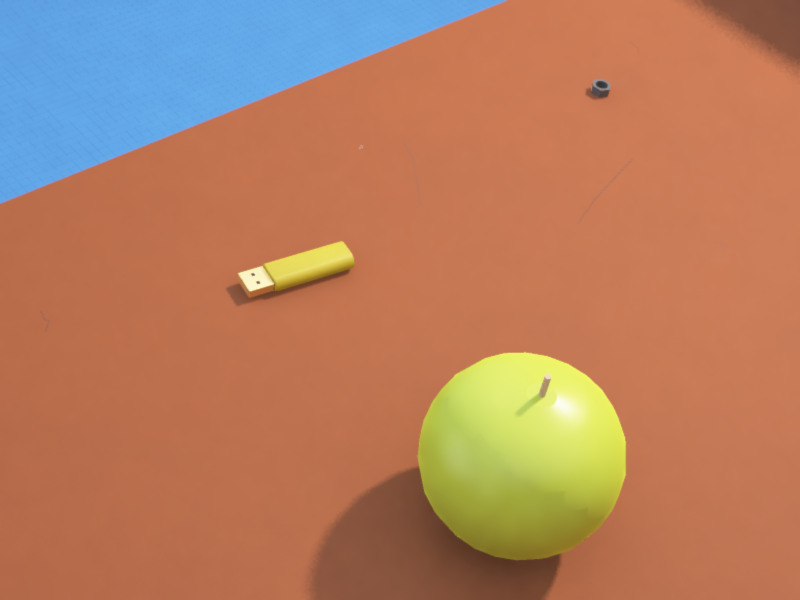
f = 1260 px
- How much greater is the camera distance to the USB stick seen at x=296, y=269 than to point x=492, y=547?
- 0.108 m.
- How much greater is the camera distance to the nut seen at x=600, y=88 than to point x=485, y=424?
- 0.252 m.
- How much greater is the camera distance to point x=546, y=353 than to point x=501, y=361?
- 0.095 m.
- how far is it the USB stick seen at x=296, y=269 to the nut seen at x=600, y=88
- 0.228 m.
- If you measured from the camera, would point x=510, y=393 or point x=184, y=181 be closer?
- Point x=510, y=393.
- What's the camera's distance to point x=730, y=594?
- 0.479 m.
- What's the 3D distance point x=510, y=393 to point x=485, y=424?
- 0.015 m.
